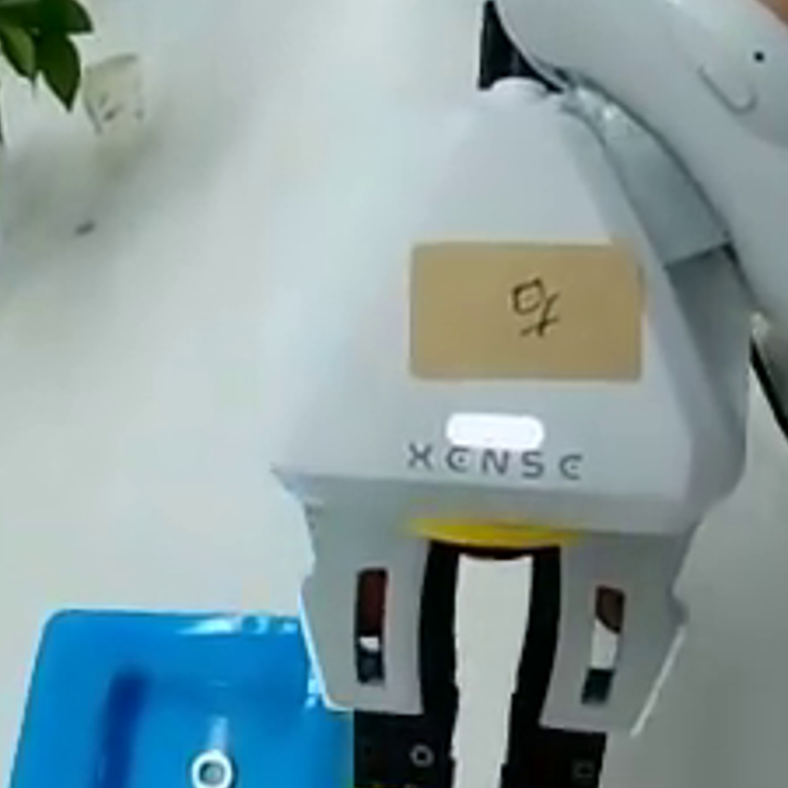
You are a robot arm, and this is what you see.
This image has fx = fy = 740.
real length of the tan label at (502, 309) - 1.0 inches.
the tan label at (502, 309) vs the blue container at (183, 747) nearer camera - The tan label.
